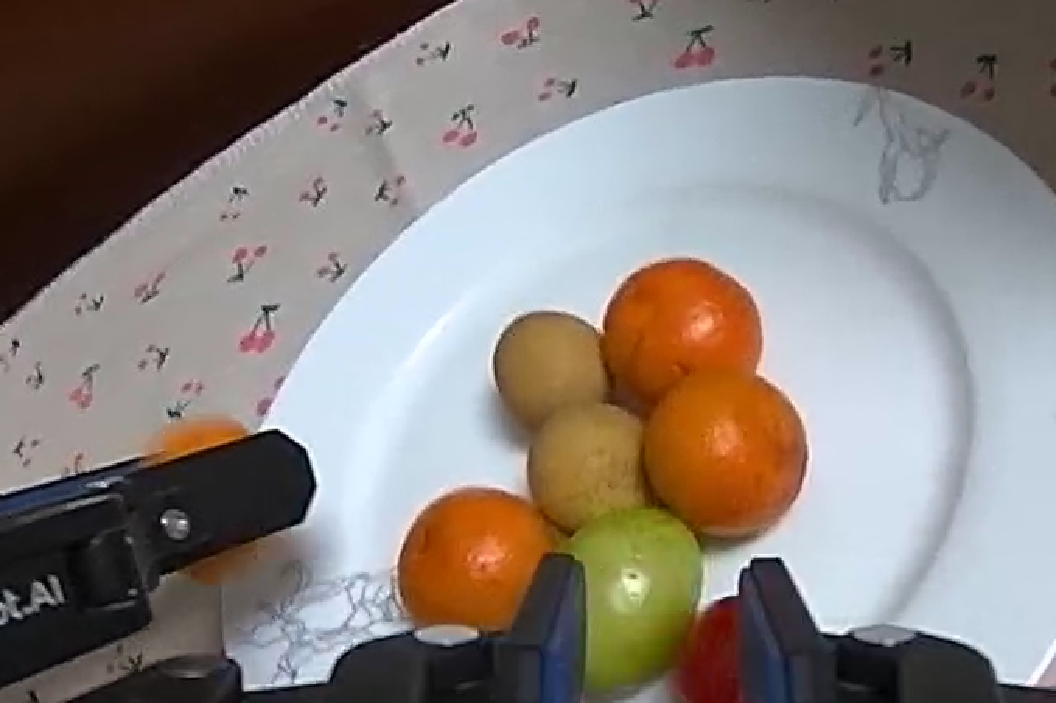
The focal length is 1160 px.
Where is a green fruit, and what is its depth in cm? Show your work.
Location: (643, 554)
Edge pixels: (627, 511), (651, 678)
Size in pixels = sqrt((651 - 627)^2 + (678 - 511)^2) = 169 px
Actual size: about 3.1 cm
Distance = focal length * actual size / size in pixels = 1160 * 3.1 / 169 = 21.3 cm
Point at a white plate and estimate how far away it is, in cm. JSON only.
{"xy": [944, 342], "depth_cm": 22.8}
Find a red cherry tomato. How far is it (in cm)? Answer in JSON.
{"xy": [694, 688], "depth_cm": 19.0}
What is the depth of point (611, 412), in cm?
22.7
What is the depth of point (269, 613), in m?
0.248
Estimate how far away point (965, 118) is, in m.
0.272
